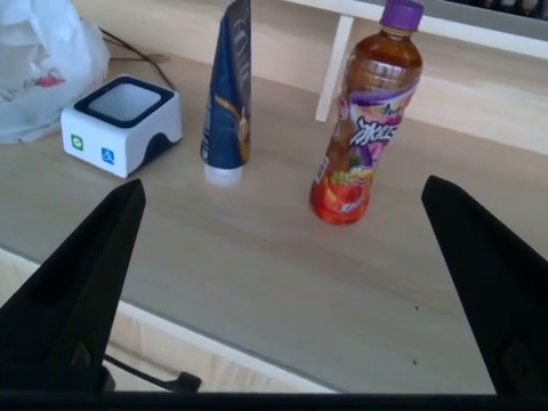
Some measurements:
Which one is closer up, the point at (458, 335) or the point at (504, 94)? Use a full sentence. From the camera's viewpoint, the closer of the point at (458, 335) and the point at (504, 94) is the point at (458, 335).
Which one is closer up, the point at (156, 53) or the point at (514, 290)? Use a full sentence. From the camera's viewpoint, the closer of the point at (156, 53) and the point at (514, 290) is the point at (514, 290).
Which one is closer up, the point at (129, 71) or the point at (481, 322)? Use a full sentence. From the camera's viewpoint, the closer of the point at (129, 71) and the point at (481, 322) is the point at (481, 322).
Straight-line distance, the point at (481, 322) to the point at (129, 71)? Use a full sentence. The actual distance between the point at (481, 322) and the point at (129, 71) is close to 683 millimeters.
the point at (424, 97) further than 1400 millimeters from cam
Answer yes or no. No
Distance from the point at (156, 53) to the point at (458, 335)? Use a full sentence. The point at (156, 53) lies at a distance from the point at (458, 335) of about 683 millimeters.
